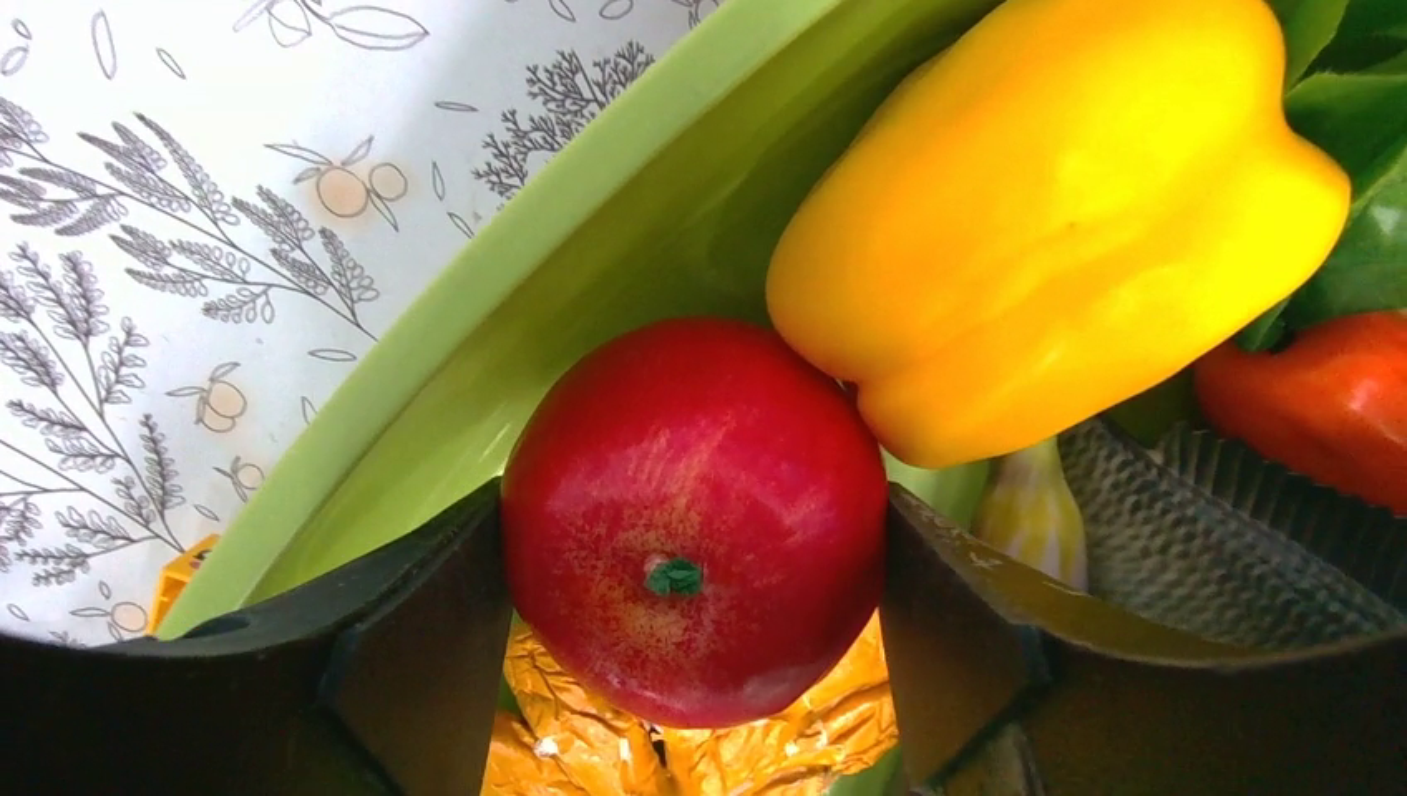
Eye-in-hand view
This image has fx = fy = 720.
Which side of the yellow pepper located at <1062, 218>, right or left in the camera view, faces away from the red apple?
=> Right.
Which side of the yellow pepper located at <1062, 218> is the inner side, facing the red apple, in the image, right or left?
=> Left.
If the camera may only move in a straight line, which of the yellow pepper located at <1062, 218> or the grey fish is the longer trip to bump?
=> The grey fish.
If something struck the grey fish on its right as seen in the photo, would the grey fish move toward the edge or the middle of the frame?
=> The middle.
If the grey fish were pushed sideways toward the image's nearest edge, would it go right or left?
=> Right.
